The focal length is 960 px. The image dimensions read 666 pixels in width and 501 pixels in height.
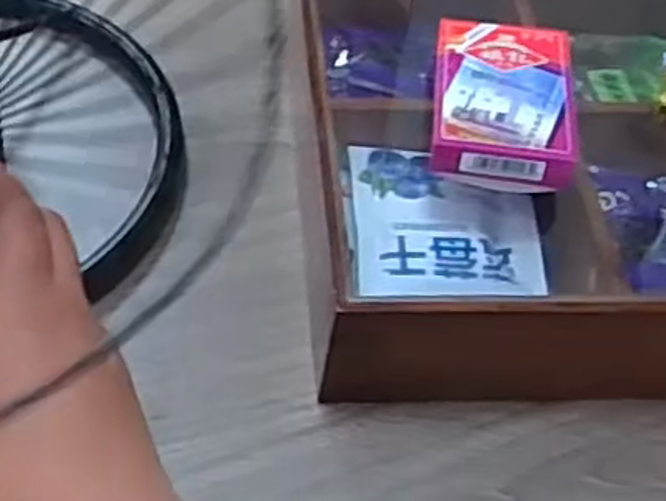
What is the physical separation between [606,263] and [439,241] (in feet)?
0.23

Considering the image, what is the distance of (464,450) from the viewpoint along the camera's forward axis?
1.370ft

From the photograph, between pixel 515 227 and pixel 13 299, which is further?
pixel 515 227

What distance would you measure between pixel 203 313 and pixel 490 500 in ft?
0.50

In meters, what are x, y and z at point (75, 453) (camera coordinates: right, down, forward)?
(-0.080, 0.062, 0.292)

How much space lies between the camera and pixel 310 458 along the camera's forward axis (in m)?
0.41

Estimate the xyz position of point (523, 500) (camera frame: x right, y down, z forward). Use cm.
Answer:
(7.8, 10.3, 40.6)

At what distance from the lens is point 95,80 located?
508mm

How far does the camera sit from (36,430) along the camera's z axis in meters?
0.29

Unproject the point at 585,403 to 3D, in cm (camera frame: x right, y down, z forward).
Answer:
(11.4, 6.9, 44.4)

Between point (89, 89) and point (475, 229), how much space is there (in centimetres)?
21.9

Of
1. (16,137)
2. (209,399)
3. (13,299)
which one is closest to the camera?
(13,299)

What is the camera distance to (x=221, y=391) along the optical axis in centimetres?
42.4

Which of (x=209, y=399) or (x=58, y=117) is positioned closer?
(x=209, y=399)

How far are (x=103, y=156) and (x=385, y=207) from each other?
0.489ft

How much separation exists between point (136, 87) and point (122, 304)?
5.02 inches

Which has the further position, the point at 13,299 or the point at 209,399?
the point at 209,399

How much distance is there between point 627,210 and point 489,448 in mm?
131

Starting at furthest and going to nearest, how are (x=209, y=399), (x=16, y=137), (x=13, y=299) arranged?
(x=16, y=137) → (x=209, y=399) → (x=13, y=299)

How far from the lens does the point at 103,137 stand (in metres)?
0.49

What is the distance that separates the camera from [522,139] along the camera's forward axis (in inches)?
15.96

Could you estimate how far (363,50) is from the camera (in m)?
0.54

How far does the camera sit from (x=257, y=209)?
0.49m
